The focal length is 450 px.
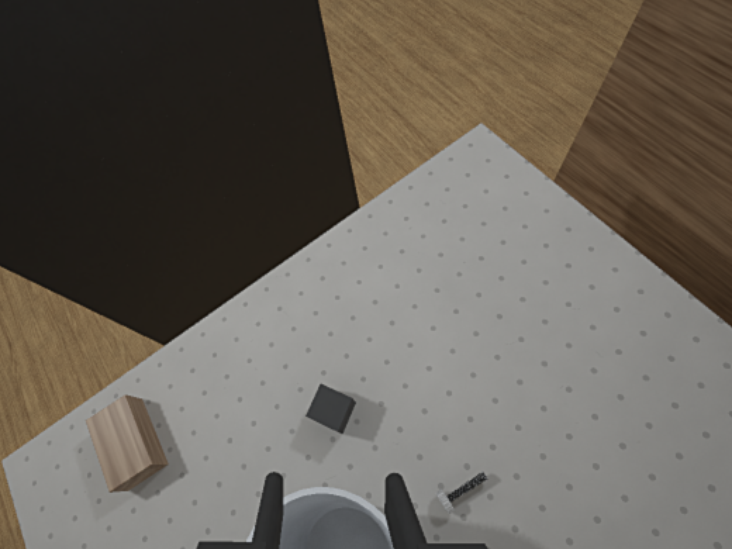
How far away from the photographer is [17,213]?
1.644 feet

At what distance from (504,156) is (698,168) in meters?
0.270

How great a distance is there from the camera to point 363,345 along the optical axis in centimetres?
35.4

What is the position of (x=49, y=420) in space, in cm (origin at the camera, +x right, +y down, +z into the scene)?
(-85.3, 39.5, 110.1)

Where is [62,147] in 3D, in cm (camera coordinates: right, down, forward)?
(-35.3, -14.8, 48.1)

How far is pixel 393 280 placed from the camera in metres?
0.373

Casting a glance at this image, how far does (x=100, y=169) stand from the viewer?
1.749 ft

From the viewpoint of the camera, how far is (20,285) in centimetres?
127.7

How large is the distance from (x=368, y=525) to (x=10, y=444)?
1.270 m

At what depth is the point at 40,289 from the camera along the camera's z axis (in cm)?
126.4

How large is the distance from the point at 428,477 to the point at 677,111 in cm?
46.3

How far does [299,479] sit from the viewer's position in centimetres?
31.9

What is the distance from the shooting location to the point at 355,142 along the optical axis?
1.358m

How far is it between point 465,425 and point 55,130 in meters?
0.514
